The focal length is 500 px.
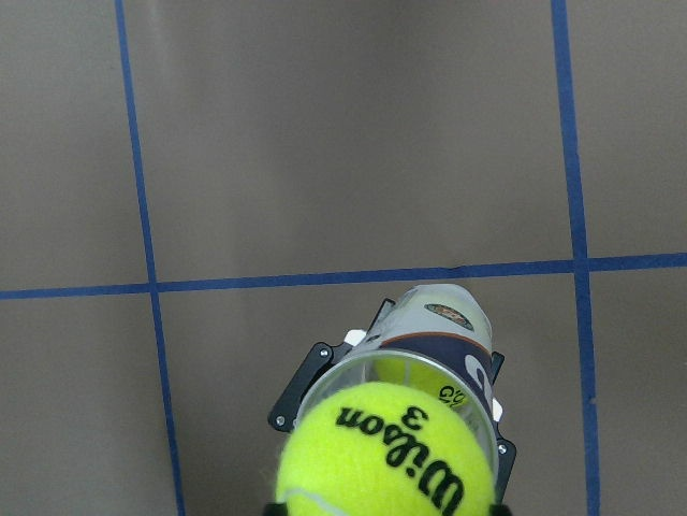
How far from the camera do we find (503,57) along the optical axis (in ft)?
1.227

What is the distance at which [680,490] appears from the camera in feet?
1.178

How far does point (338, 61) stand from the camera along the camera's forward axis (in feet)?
1.381

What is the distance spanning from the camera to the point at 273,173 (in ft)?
1.485

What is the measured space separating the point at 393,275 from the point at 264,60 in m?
0.224

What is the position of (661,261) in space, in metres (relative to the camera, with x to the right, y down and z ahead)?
(0.225, 0.004, 0.350)

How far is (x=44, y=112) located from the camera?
545 millimetres

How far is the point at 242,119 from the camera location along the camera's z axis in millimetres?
459

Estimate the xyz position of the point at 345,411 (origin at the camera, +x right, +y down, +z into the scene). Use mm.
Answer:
(0, 42, 135)

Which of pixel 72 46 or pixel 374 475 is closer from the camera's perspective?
pixel 374 475

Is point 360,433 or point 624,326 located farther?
point 624,326

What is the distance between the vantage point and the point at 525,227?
1.248 ft

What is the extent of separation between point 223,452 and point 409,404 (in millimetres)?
425

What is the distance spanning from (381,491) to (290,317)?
1.146ft

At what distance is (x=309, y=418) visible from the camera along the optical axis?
14.1 centimetres

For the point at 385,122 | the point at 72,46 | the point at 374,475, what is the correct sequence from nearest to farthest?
the point at 374,475
the point at 385,122
the point at 72,46

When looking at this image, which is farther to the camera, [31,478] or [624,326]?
[31,478]

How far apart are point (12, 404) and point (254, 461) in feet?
1.134

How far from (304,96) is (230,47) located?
89 mm

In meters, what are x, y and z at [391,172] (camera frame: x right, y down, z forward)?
(0.040, -0.070, 0.414)

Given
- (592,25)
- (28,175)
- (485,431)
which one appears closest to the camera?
(485,431)

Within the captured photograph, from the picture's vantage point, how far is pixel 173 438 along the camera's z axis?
52.4 cm

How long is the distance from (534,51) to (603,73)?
0.052 metres
